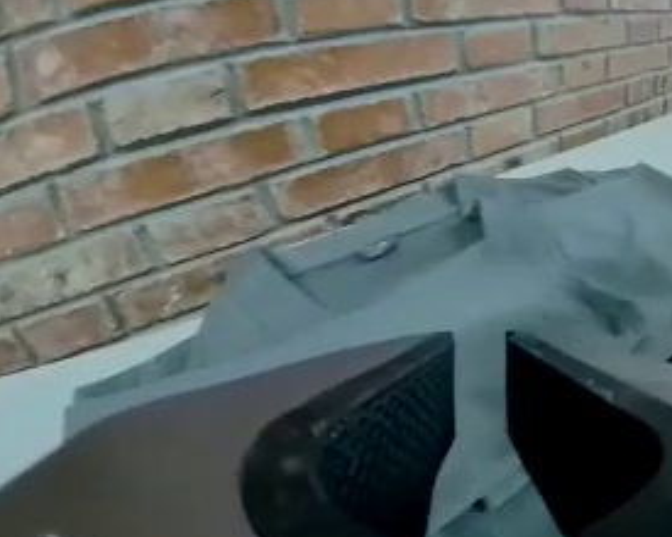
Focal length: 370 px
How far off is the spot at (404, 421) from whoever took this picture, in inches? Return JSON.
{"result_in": 3.5}

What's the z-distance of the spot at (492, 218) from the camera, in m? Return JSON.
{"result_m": 0.271}

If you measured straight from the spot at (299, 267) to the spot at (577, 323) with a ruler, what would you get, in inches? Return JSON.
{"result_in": 8.8}

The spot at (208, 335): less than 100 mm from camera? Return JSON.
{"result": false}

